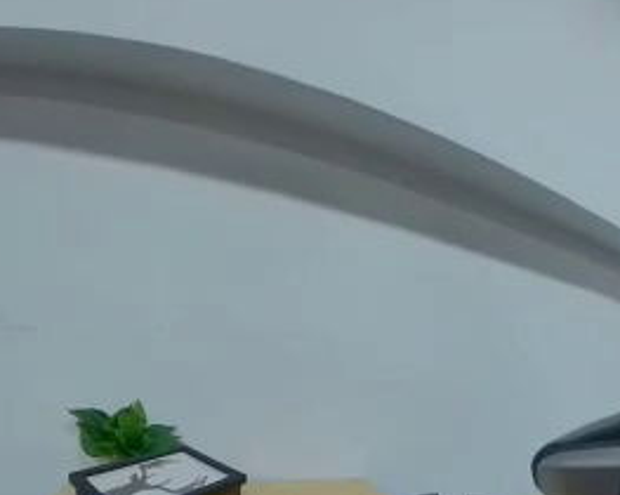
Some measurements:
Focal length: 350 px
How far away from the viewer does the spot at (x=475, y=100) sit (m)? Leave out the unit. 0.713
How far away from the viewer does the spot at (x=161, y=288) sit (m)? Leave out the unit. 0.723
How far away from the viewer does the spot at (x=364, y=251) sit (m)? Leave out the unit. 0.788
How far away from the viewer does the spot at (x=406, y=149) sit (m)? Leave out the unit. 0.779
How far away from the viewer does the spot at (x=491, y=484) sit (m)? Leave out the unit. 0.735
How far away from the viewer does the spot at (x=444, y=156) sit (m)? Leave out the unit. 0.749
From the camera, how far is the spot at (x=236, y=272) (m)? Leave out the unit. 0.746
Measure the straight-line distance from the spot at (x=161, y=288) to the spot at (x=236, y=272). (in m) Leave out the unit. 0.149
